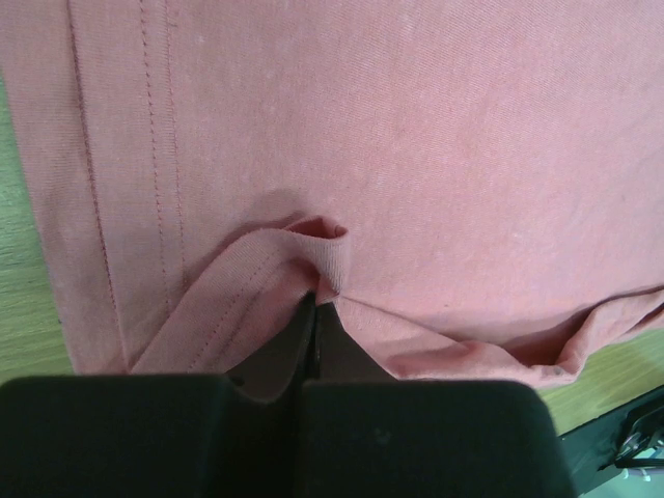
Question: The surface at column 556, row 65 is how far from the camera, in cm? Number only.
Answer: 15.6

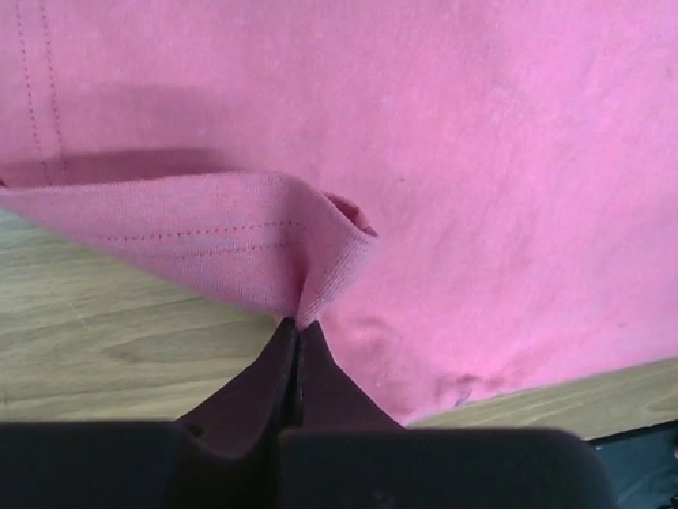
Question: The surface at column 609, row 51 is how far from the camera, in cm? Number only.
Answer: 20.1

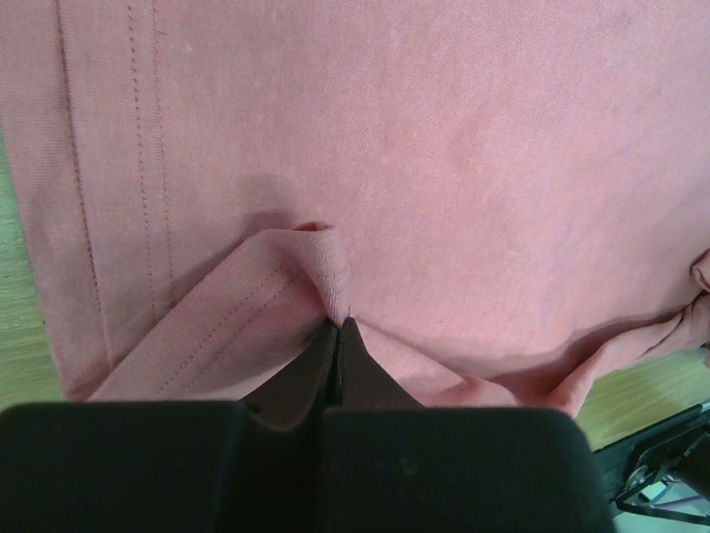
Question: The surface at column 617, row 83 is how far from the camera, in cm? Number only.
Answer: 18.5

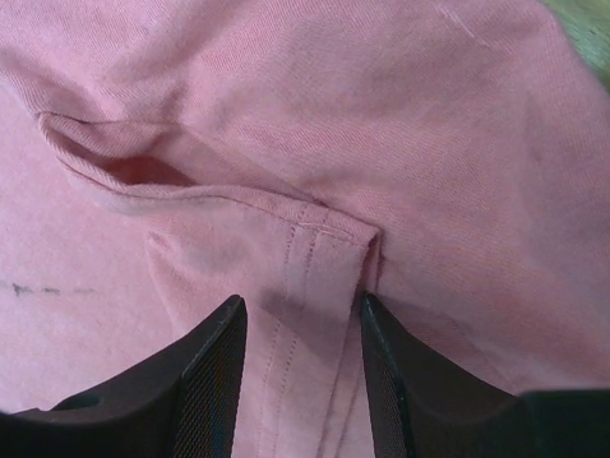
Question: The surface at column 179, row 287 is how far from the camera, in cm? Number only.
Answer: 16.5

